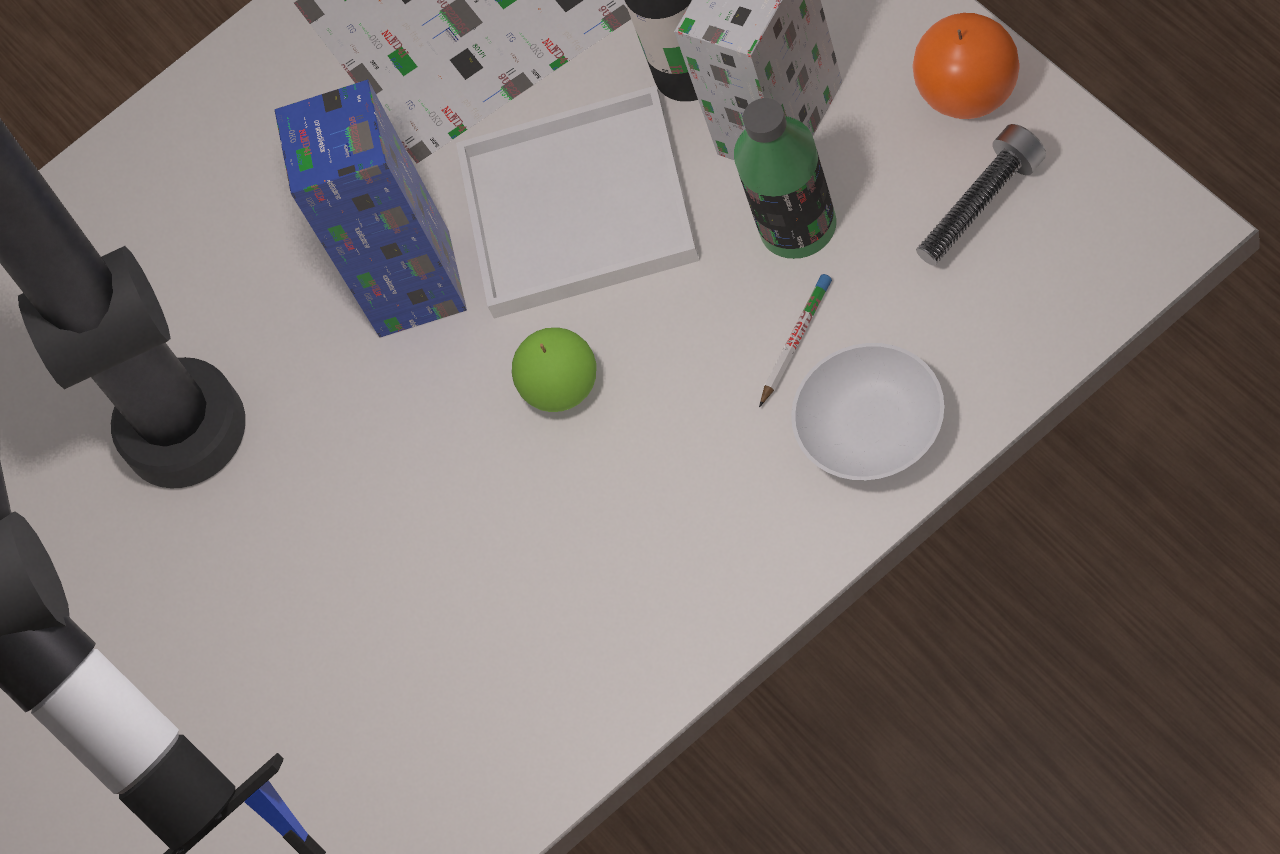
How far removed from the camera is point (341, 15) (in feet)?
7.639

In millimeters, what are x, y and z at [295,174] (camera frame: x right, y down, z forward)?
(-247, -181, 1992)

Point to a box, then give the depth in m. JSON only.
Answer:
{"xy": [758, 61], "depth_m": 2.029}

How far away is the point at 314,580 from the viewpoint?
2092mm

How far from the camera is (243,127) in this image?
7.539 feet

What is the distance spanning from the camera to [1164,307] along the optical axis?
80.45 inches

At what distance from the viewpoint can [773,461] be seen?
2.055m

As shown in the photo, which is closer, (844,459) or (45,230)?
(45,230)

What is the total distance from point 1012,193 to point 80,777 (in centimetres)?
82.6

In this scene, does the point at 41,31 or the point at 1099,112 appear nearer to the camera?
the point at 1099,112

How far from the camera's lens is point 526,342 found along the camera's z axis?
6.833 feet

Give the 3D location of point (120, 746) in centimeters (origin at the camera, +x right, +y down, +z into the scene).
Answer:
(-31.5, 19.4, 168.2)

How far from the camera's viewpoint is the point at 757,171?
2.032 meters

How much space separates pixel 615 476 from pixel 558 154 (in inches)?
11.54

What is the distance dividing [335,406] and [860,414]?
1.355 feet

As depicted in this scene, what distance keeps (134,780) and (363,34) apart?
32.78 inches

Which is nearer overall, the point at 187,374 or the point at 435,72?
the point at 187,374

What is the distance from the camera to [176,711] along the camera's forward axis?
206.7 cm
